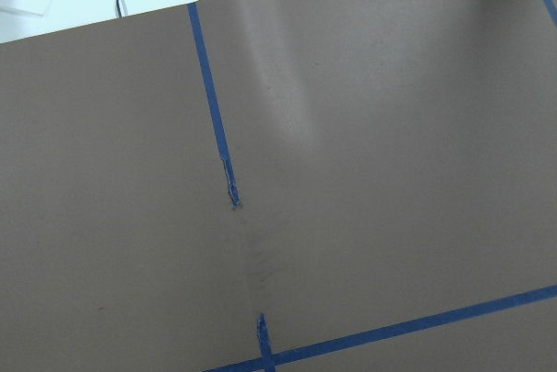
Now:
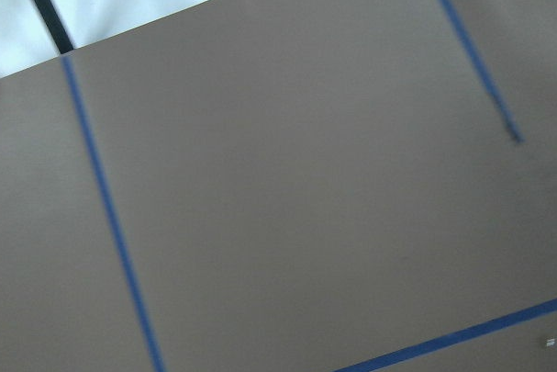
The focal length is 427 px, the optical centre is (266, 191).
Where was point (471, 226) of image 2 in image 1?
[170, 282]
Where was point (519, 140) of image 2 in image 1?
[237, 205]
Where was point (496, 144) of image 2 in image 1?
[214, 206]
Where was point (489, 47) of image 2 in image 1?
[231, 116]
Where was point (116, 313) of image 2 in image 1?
out of view
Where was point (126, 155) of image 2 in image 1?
out of view
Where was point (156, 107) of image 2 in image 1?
out of view
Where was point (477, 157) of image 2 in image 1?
[193, 216]
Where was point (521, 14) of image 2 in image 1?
[267, 91]
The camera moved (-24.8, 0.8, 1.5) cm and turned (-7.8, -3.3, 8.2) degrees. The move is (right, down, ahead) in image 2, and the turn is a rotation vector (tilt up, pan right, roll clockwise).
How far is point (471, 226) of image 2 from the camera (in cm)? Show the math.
Same point in image 1: (170, 282)
Lens distortion: small
Corrected for the turn = (170, 282) rotated by (7.8, 3.3, -8.2) degrees = (207, 233)
Shift in x = 207 - 471 = -264 px
Pixels from centre = 207 - 266 = -59 px
Depth = (focal length * move right - pixels from centre * move ahead) / shift = (427 * (-24.8) - (-59) * 1.5) / (-264) = (-10589.6 - (-88.5)) / (-264) = -10501.1 / (-264) = 39.8 cm
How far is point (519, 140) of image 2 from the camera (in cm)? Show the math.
Same point in image 1: (237, 205)
Lens distortion: small
Corrected for the turn = (237, 205) rotated by (7.8, 3.3, -8.2) degrees = (260, 149)
Shift in x = 260 - 519 = -259 px
Pixels from centre = 260 - 266 = -6 px
Depth = (focal length * move right - pixels from centre * move ahead) / shift = (427 * (-24.8) - (-6) * 1.5) / (-259) = (-10589.6 - (-9)) / (-259) = -10580.6 / (-259) = 40.9 cm
